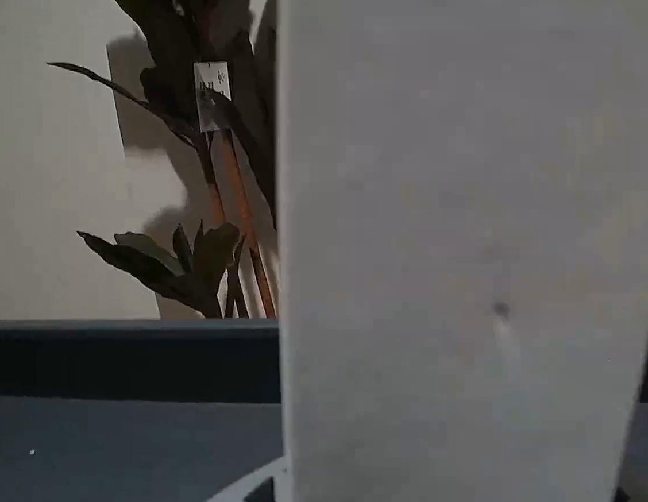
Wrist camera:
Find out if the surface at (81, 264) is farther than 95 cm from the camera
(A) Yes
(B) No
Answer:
A
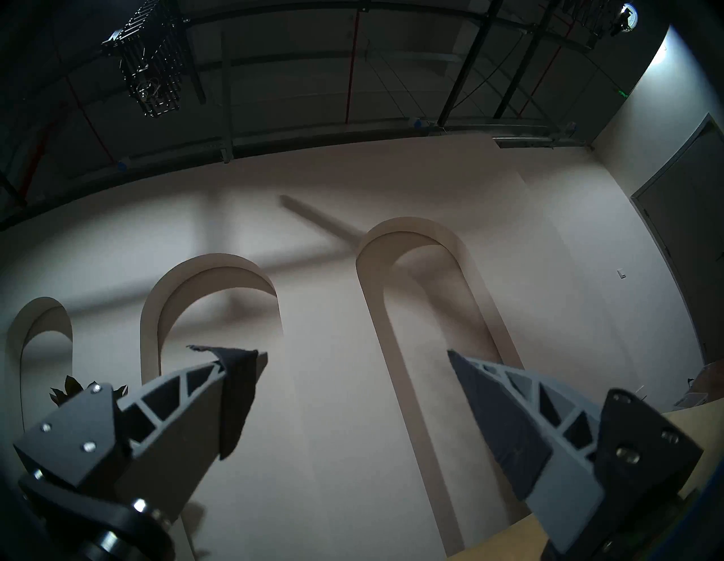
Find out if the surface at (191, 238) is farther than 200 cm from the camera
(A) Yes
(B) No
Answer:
B
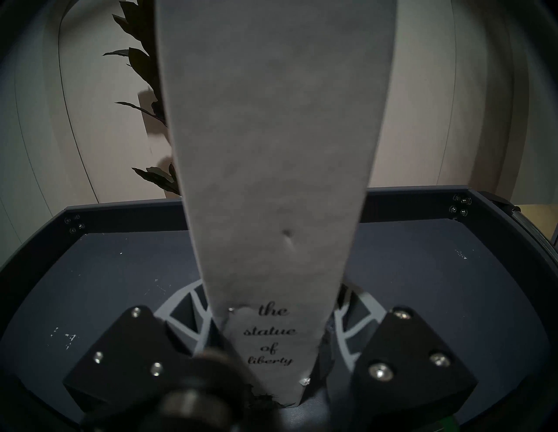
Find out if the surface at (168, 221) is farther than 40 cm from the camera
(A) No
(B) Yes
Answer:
A
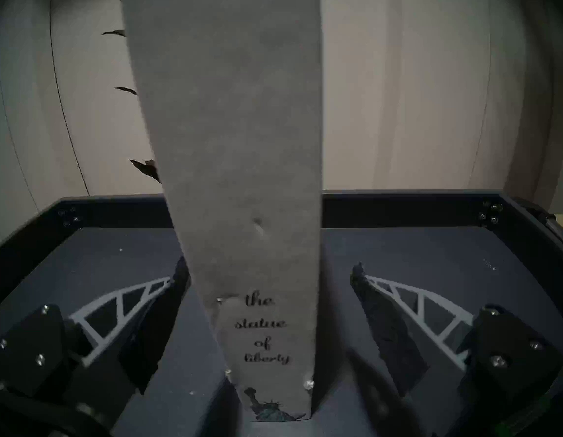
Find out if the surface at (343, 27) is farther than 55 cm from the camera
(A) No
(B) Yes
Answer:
B
